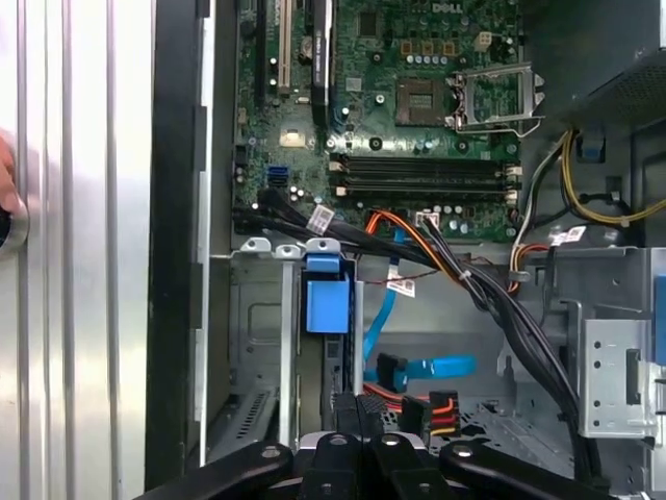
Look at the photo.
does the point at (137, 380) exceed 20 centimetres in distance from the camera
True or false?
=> true
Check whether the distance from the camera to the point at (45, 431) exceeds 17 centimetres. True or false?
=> true
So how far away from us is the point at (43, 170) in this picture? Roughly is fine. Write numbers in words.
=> thirty-seven centimetres
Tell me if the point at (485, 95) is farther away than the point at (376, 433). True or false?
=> true
